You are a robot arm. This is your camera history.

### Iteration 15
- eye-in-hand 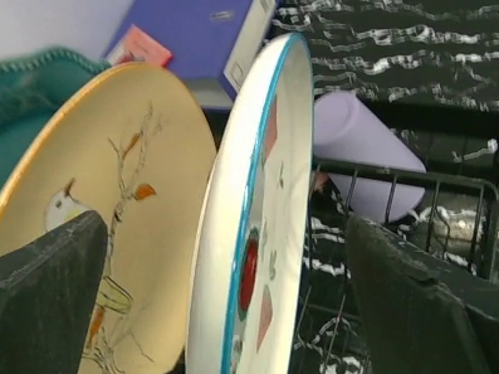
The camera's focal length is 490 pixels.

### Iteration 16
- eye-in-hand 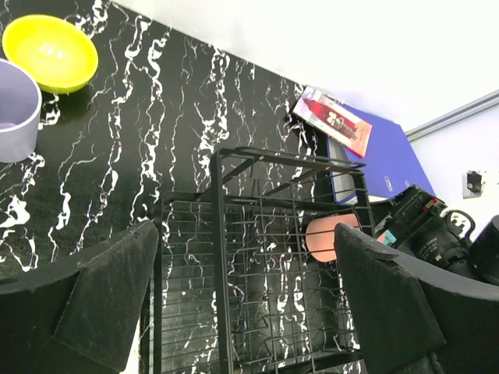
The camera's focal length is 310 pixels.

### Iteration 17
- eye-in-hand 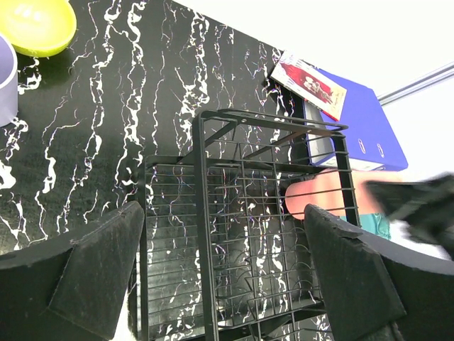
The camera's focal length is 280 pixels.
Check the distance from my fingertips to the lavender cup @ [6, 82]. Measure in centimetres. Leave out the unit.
29.0
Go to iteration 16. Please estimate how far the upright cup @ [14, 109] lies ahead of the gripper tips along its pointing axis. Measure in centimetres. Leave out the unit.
24.8
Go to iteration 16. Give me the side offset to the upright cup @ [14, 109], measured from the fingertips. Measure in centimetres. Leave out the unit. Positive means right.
-30.6
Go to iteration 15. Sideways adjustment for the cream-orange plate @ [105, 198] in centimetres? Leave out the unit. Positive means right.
-6.3
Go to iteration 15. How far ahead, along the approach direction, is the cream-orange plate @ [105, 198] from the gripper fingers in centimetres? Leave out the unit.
6.6
